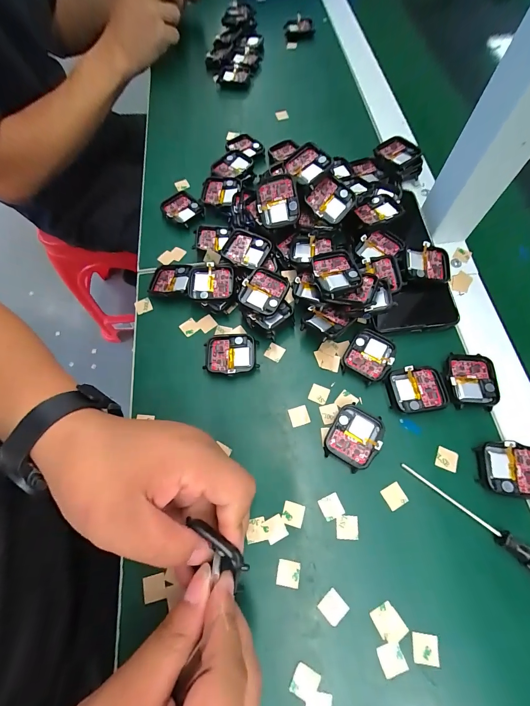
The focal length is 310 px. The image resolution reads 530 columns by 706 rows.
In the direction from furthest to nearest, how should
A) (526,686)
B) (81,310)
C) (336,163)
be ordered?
(81,310)
(336,163)
(526,686)

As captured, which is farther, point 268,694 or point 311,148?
point 311,148

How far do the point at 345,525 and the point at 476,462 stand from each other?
4.42 inches

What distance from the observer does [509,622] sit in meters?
0.199

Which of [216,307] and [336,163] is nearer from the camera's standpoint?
[216,307]

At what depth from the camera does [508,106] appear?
0.205m

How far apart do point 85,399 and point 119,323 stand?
0.841 m

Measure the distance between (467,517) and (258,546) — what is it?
153 millimetres

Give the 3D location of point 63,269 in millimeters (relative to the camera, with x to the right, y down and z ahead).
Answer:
(-535, -222, 814)

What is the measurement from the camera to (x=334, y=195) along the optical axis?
28.7 centimetres

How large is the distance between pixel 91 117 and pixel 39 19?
0.535 ft

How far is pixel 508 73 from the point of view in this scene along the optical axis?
0.661 feet

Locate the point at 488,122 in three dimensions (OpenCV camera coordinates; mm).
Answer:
(163, -169, 224)

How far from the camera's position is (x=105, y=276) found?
3.836ft

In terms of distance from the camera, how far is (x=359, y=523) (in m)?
0.224

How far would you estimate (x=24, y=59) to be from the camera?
42.9cm

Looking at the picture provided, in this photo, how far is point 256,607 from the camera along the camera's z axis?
8.14 inches

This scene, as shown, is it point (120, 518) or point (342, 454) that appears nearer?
point (120, 518)

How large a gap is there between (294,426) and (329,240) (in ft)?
0.580

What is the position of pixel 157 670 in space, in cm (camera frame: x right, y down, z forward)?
(-5.2, 15.2, 14.7)

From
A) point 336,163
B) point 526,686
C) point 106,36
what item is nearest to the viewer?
point 526,686

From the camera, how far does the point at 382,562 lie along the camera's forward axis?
214 millimetres

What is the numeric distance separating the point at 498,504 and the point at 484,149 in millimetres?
264
